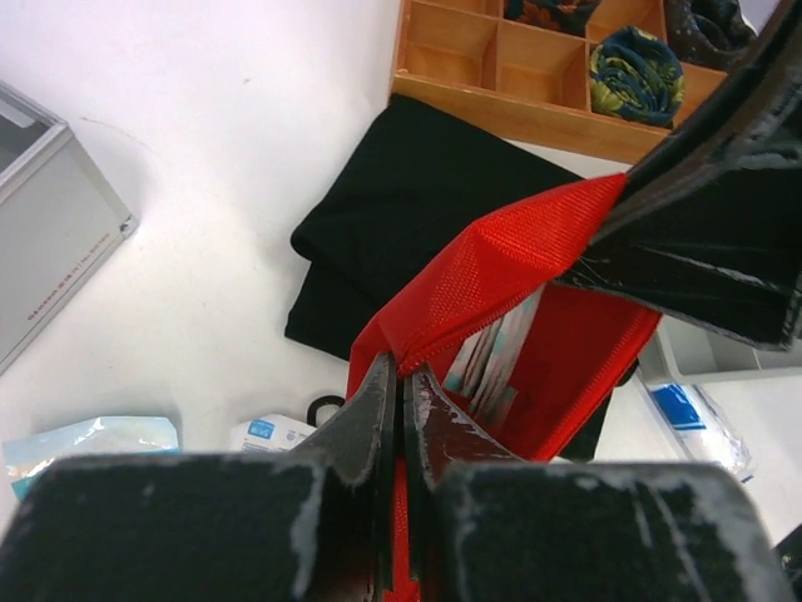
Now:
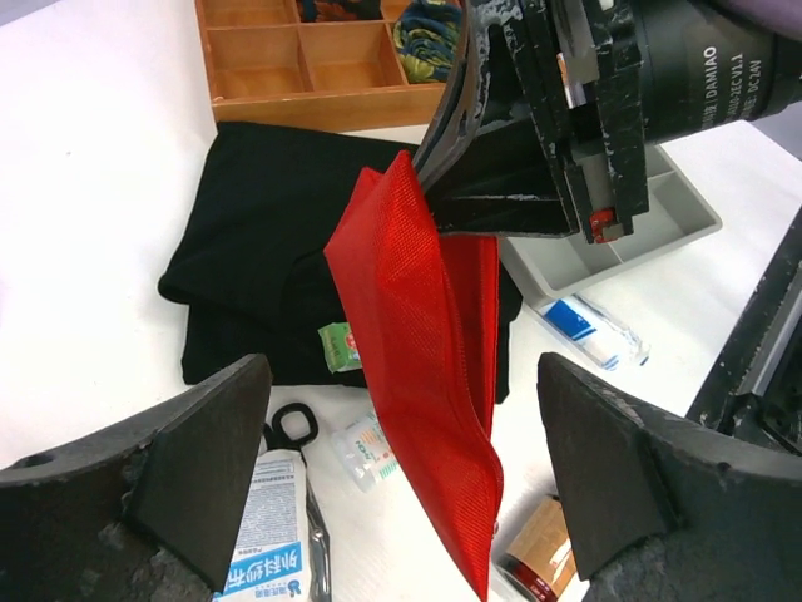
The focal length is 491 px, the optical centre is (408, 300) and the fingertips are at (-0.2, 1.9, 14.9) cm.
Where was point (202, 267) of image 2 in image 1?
[336, 230]
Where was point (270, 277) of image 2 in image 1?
[397, 262]
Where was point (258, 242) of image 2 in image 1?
[396, 223]
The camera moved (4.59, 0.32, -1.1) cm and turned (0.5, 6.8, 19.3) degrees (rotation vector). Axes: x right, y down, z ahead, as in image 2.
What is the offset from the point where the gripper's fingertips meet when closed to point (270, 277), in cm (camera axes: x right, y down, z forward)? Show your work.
Same point in image 1: (397, 262)
Lens distortion: small
Corrected for the turn = (397, 262) rotated by (-0.5, -6.8, -19.3) degrees = (328, 281)
Shift in x = 328 - 270 = 58 px
Pixels from centre = 328 - 408 = -80 px
Depth = (focal length * move right - pixels from centre * move ahead) / shift = (491 * 4.59 - (-80) * (-1.1)) / 58 = (2253.69 - 88) / 58 = 2165.69 / 58 = 37.3 cm
Right of the camera = (x - centre x) * depth / focal length = (270 - 408) * 37.3 / 491 = -10.5 cm
Down from the camera = (y - centre y) * depth / focal length = (277 - 300) * 37.3 / 491 = -1.7 cm
Offset = (right, down, depth) - fingertips = (-10.5, -1.7, 37.3) - (-0.2, 1.9, 14.9) = (-10.3, -3.6, 22.4) cm
Would the fingertips close on that exact spot? no
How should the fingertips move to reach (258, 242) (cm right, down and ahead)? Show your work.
Same point in image 1: (396, 223)
Lens distortion: small
Corrected for the turn = (396, 223) rotated by (-0.5, -6.8, -19.3) degrees = (314, 245)
Shift in x = 314 - 258 = 56 px
Pixels from centre = 314 - 408 = -94 px
Depth = (focal length * move right - pixels from centre * move ahead) / shift = (491 * 4.59 - (-94) * (-1.1)) / 56 = (2253.69 - 103.4) / 56 = 2150.29 / 56 = 38.4 cm
Right of the camera = (x - centre x) * depth / focal length = (258 - 408) * 38.4 / 491 = -11.7 cm
Down from the camera = (y - centre y) * depth / focal length = (242 - 300) * 38.4 / 491 = -4.5 cm
Offset = (right, down, depth) - fingertips = (-11.7, -4.5, 38.4) - (-0.2, 1.9, 14.9) = (-11.5, -6.4, 23.5) cm
Would the fingertips close on that exact spot? no
